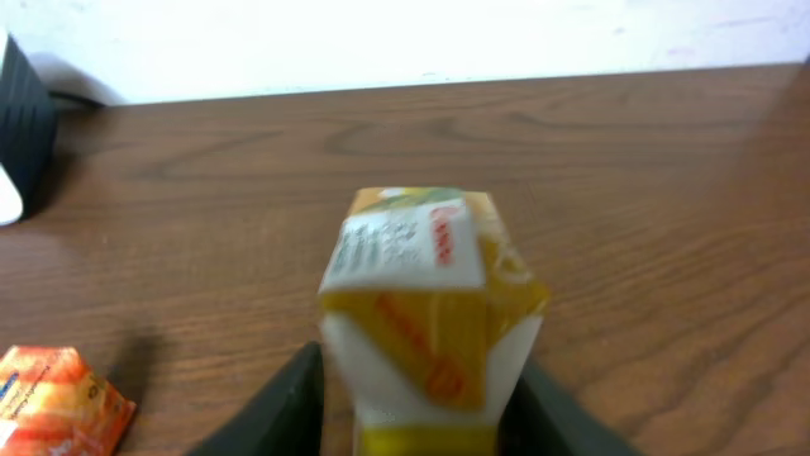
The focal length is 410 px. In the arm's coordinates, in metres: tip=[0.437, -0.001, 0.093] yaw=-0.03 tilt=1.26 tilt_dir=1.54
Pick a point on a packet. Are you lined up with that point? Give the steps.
Packet: pixel (66, 413)
Going straight down, the gripper lands at: (400, 376)
Error right in the picture: about -0.116 m
Error up in the picture: about 0.013 m, after correcting for the viewing angle (in raw pixels, the point is below the landing spot)
Picture right, in the arm's axes = (cos(yaw), sin(yaw)) = (cos(-0.03), sin(-0.03)) = (1.000, -0.030)
Picture up, in the arm's axes = (-sin(yaw), cos(yaw)) = (0.030, 1.000)
Move = error right * picture right + error up * picture up = -0.116 * (1.000, -0.030) + 0.013 * (0.030, 1.000) = (-0.116, 0.016) m
Goal = tip + move = (0.437, -0.001) + (-0.116, 0.016) = (0.321, 0.015) m
Distance to move = sqrt((-0.116)^2 + 0.016^2) = 0.117 m
Lined up (within 0.02 m)? 0.117 >= 0.02, so no
